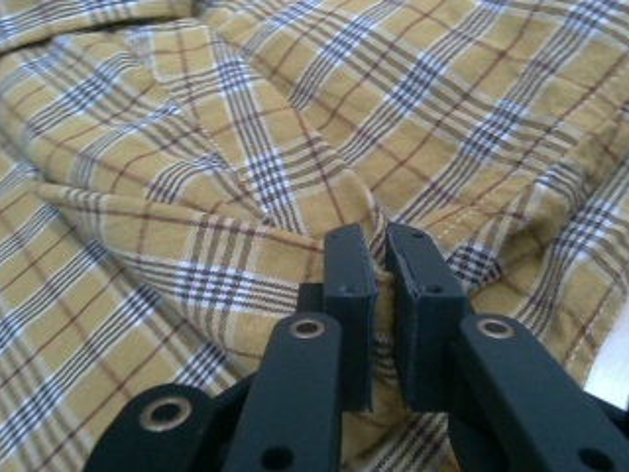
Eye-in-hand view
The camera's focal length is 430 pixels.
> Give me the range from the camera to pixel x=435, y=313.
Approximately 7.5 centimetres.
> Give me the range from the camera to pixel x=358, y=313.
Approximately 7.8 centimetres.
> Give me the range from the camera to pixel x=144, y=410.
Approximately 5.8 centimetres.
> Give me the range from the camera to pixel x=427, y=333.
Approximately 7.5 centimetres.
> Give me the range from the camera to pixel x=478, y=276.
Approximately 10.4 centimetres.
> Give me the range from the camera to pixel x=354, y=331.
Approximately 7.8 centimetres.
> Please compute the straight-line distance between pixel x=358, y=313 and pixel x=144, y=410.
Approximately 3.8 centimetres.
